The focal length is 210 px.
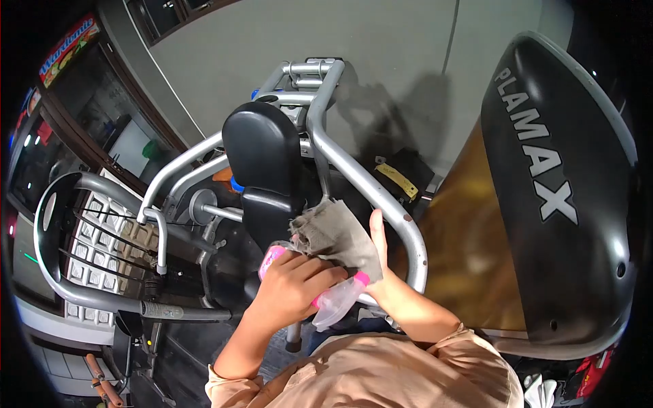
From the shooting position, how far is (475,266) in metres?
0.350

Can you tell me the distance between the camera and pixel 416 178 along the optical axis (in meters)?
1.220

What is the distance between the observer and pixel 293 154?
549mm

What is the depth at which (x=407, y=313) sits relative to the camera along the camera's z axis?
0.313 meters

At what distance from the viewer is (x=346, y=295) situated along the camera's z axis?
0.240 metres

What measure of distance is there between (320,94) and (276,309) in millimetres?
638

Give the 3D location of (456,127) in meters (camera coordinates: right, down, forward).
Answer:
(0.720, -0.473, 0.903)

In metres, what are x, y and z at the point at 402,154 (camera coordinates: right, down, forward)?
(0.474, -0.361, 1.171)

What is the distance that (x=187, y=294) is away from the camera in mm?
1126

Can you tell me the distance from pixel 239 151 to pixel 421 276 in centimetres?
59.5

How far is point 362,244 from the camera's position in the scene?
29.8 cm

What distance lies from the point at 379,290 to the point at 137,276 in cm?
154.4

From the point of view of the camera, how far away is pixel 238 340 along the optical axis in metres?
0.269

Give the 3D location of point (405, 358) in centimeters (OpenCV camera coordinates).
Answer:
(12.9, 22.9, 25.6)

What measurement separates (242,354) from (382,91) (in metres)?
1.222

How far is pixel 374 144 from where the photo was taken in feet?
4.303
